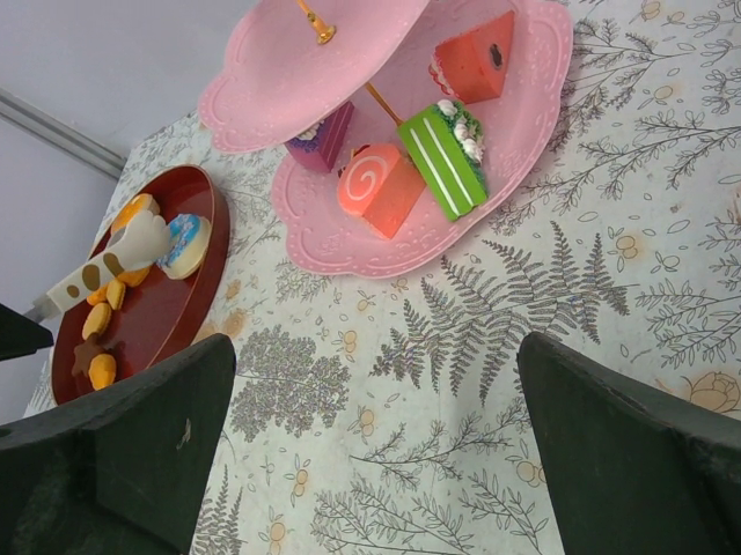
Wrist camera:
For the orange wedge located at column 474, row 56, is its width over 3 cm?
Yes.

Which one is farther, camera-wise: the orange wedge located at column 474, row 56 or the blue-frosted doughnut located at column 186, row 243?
blue-frosted doughnut

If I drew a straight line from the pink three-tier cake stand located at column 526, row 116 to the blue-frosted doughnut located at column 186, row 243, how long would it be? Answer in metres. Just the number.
0.33

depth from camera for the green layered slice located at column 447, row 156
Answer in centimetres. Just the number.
31

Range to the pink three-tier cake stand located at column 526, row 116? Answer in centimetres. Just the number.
32

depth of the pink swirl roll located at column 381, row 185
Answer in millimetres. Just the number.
332

